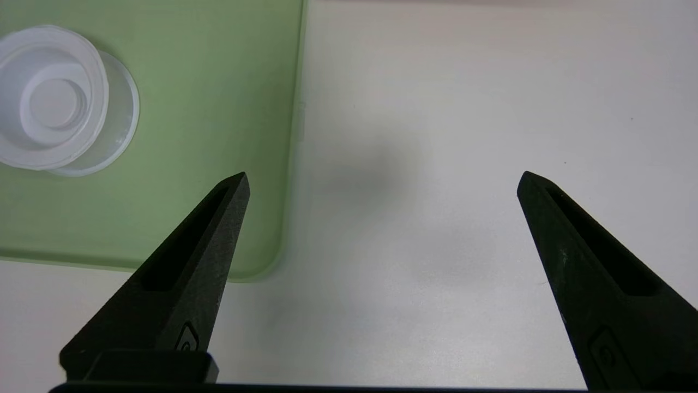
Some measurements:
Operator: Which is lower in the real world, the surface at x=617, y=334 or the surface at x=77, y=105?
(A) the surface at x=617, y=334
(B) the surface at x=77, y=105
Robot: B
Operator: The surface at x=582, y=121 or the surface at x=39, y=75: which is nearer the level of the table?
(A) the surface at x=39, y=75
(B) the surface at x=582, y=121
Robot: B
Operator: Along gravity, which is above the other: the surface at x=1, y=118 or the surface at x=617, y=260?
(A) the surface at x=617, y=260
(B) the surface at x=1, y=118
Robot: A
